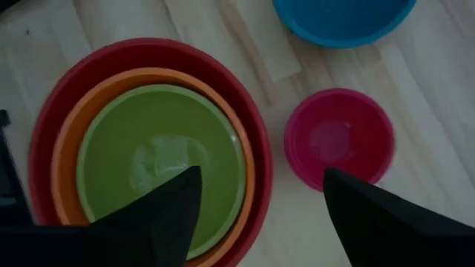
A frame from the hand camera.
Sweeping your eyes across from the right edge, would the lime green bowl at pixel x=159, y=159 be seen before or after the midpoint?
After
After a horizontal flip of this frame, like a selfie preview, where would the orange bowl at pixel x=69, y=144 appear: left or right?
Right
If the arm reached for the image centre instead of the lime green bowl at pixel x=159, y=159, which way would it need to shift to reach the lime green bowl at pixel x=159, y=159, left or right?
Left
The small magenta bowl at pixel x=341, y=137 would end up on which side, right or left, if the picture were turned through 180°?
Left
